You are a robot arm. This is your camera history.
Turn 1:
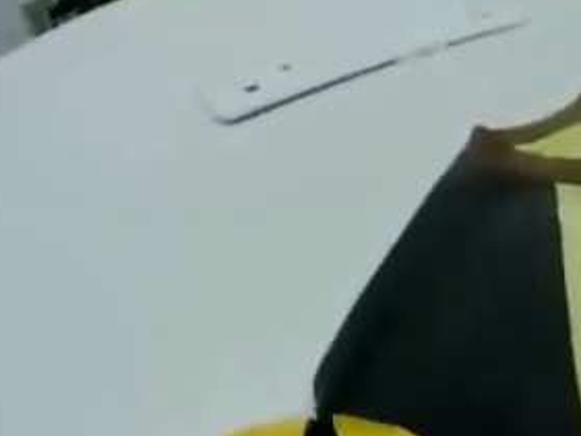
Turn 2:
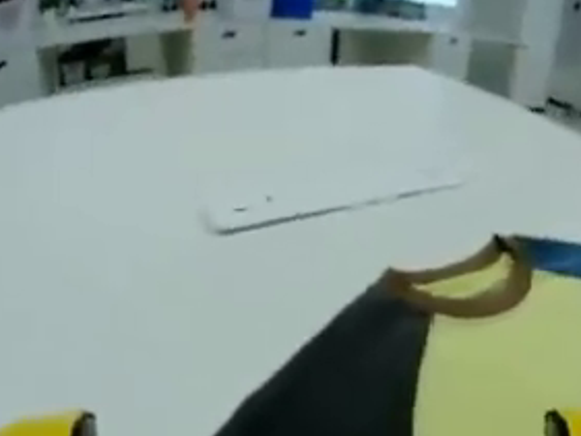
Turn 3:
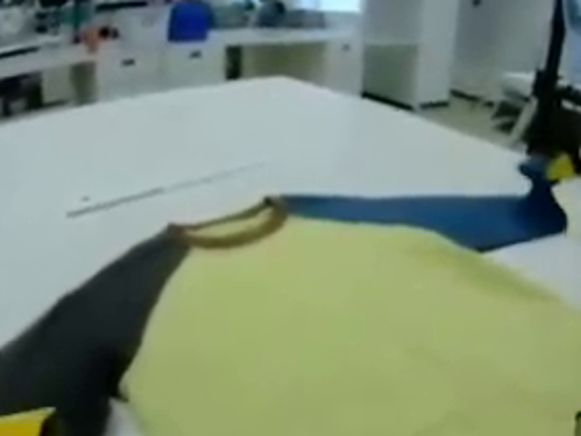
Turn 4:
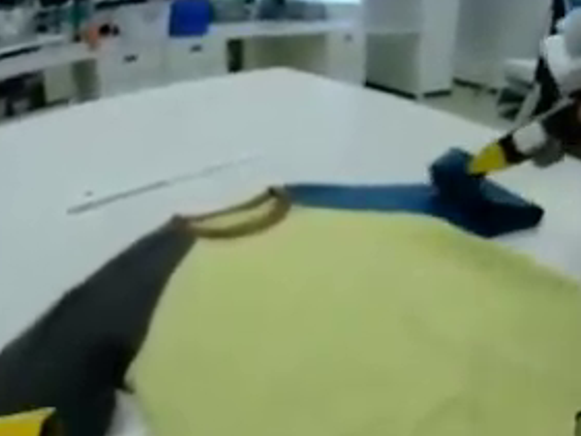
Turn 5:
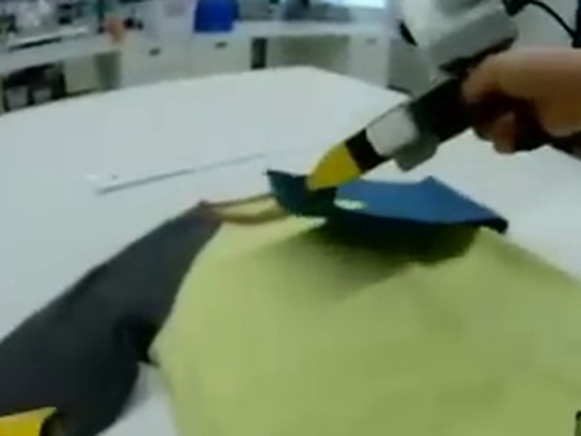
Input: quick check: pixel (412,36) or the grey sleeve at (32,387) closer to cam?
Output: It looks like the grey sleeve at (32,387) is nearer.
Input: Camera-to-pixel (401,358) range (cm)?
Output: The camera is 27.3 centimetres from pixel (401,358).
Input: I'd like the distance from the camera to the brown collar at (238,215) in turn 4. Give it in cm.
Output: The camera is 45.5 centimetres from the brown collar at (238,215) in turn 4.
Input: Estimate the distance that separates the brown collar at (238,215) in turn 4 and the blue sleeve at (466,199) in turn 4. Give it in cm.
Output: roughly 24.0 centimetres
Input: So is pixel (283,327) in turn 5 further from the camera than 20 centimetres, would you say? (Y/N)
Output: Y
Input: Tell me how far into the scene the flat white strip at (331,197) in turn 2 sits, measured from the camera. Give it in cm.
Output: It's about 41.6 centimetres away.
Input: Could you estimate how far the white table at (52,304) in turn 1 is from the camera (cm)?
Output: It's about 17.8 centimetres away.
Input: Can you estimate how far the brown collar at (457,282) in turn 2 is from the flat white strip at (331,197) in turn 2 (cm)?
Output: About 15.6 centimetres.
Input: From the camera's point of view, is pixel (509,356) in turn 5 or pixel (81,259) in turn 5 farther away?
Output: It's pixel (81,259) in turn 5.
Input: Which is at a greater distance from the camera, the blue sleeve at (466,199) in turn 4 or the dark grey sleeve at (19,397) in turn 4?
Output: Looks like the blue sleeve.
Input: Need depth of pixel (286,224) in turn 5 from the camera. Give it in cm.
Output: It's roughly 42.5 centimetres from the lens.
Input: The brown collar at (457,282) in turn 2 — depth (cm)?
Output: It's 30.2 centimetres away.
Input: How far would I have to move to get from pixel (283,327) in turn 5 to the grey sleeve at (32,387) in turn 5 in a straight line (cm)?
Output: 18.1 centimetres
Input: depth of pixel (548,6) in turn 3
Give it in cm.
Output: 371.6 centimetres from the camera.
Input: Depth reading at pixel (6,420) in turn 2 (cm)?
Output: Close to 18.5 centimetres.
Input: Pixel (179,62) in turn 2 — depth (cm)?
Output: About 238.2 centimetres from the camera.
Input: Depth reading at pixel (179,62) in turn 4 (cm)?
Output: Looks like 234.1 centimetres.
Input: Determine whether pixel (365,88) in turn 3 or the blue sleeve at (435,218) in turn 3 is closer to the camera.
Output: The closer one is the blue sleeve at (435,218) in turn 3.
